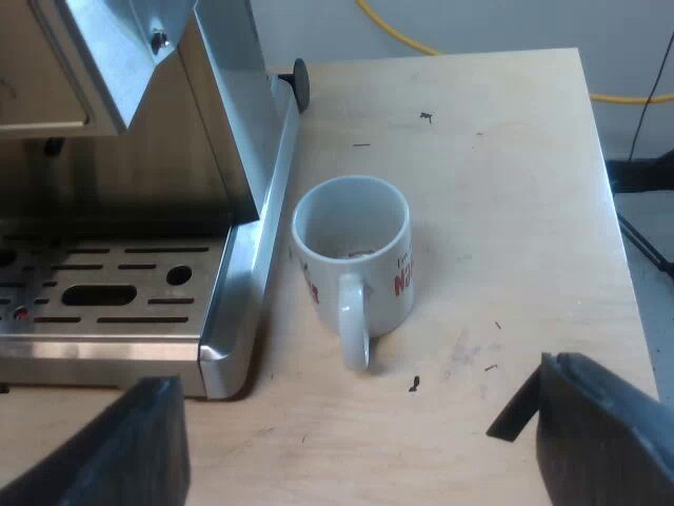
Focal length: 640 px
Prompt: Report the depth value at pixel [548, 158]. Use centimeters. A rough figure will do. Answer in JSON.
Response: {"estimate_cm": 58}

Prompt: Is pixel [514, 33] farther from the camera than pixel [490, 394]? Answer in JSON.
Response: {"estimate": true}

Prompt: Guess how far pixel [13, 406] is from the lens. Use centimeters. A rough figure will do. Answer in JSON.
Response: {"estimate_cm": 48}

Prompt: How far into the scene is pixel [335, 41], counting from the camera? Use centimeters. A rough figure will do. Answer in JSON.
Response: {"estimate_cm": 119}

